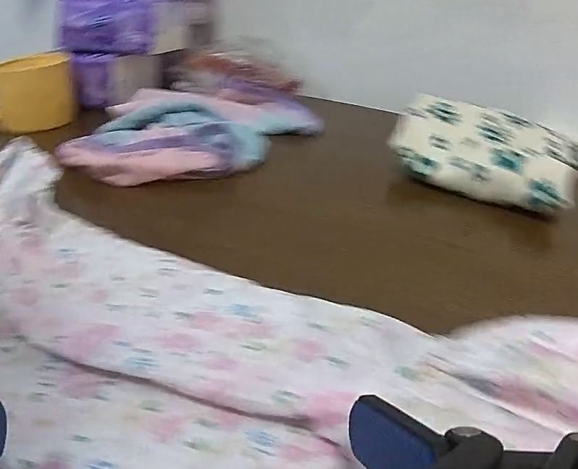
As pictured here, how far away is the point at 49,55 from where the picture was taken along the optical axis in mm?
580

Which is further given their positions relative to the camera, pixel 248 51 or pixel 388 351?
pixel 248 51

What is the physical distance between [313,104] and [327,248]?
37.8 centimetres

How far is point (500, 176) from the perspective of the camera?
0.45 m

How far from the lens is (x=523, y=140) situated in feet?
1.57

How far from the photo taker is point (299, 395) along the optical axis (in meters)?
0.22

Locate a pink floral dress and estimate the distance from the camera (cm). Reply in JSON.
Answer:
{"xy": [122, 352], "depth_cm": 24.5}

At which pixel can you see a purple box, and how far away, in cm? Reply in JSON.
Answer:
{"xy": [108, 27], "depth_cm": 57.3}

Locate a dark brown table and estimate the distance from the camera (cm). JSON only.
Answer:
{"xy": [361, 244], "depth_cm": 38.1}

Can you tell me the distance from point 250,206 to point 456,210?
0.578 ft

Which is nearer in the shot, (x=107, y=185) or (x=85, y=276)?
(x=85, y=276)

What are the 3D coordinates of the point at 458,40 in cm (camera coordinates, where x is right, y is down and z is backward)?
(23.1, -25.4, -66.3)

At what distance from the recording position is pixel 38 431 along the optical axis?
196 mm

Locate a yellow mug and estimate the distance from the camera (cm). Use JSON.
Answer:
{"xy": [24, 93], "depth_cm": 52.7}

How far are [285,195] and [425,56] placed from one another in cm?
37.6

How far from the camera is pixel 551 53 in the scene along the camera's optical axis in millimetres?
619

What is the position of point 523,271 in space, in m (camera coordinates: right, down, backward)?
(0.173, 0.024, -0.371)

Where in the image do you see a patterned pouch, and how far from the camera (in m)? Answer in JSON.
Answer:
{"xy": [492, 161], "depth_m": 0.457}

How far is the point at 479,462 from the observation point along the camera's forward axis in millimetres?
81

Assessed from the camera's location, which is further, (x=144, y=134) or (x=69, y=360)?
(x=144, y=134)

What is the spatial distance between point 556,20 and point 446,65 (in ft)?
0.55

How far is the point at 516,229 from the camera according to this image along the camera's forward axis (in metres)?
0.43

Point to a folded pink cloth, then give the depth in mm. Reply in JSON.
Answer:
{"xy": [180, 142], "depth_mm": 470}
